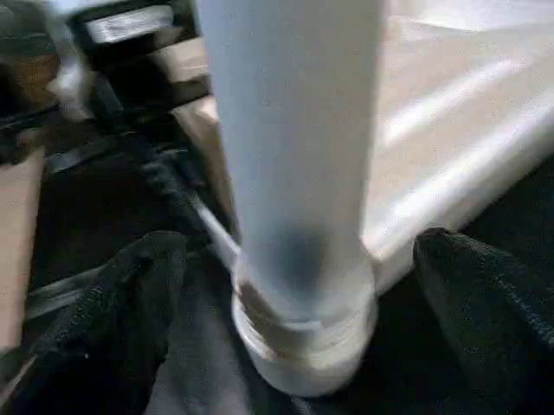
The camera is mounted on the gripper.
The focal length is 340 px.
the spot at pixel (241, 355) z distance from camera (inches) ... 7
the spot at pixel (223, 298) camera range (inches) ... 8
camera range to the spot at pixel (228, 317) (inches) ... 7
